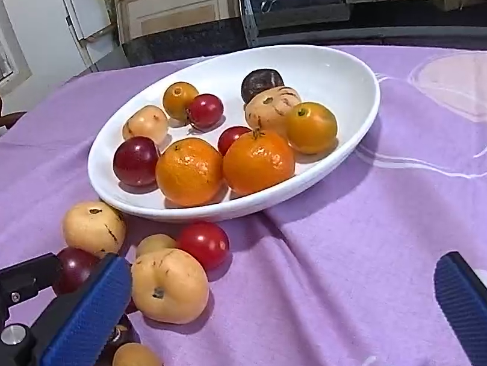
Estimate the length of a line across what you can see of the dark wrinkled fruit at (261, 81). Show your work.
Real size ≈ 4.0 cm
Edge pixels: (241, 91), (279, 73)
Apparent size = √((279 - 241)² + (91 - 73)²) = 42 px
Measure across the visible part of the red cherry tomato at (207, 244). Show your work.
Real size ≈ 3.0 cm
Edge pixels: (185, 227), (225, 258)
Apparent size = √((225 - 185)² + (258 - 227)²) = 51 px
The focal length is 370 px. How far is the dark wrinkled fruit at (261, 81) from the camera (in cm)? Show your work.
Distance = focal length · real size / apparent size = 370 · 4.0 / 42 = 35.2 cm
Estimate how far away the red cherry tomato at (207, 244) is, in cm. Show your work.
Distance = focal length · real size / apparent size = 370 · 3.0 / 51 = 21.8 cm
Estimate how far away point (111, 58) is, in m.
0.728
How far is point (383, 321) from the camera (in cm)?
16.3
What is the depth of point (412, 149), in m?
0.265
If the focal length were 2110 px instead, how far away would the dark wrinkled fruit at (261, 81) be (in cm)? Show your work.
Distance = focal length · real size / apparent size = 2110 · 4.0 / 42 = 201.0 cm
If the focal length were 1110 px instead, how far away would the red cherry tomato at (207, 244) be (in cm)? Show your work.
Distance = focal length · real size / apparent size = 1110 · 3.0 / 51 = 65.3 cm
